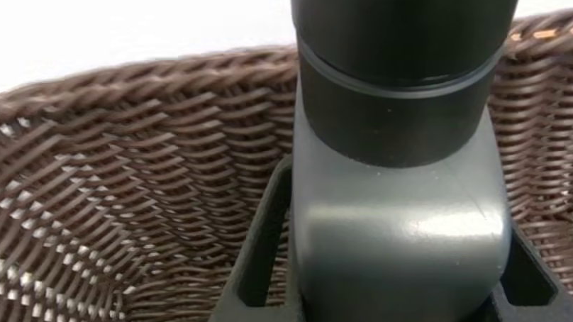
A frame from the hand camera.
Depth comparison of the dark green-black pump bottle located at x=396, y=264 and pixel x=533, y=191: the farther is pixel x=533, y=191.
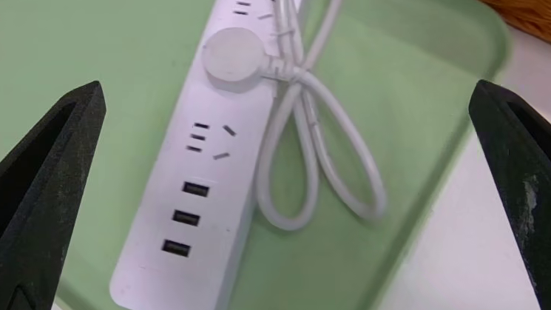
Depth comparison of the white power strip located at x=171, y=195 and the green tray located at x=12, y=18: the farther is the green tray.
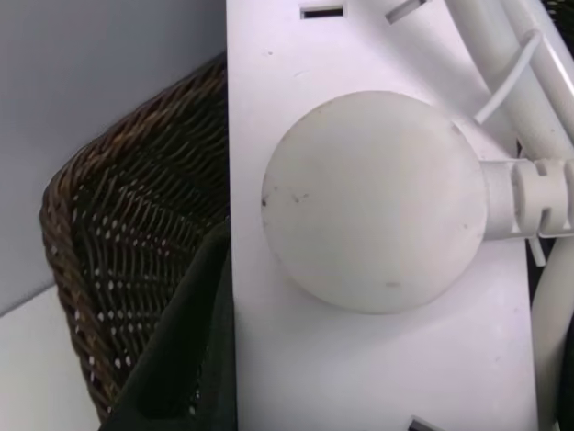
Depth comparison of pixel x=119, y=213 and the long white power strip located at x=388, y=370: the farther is pixel x=119, y=213.
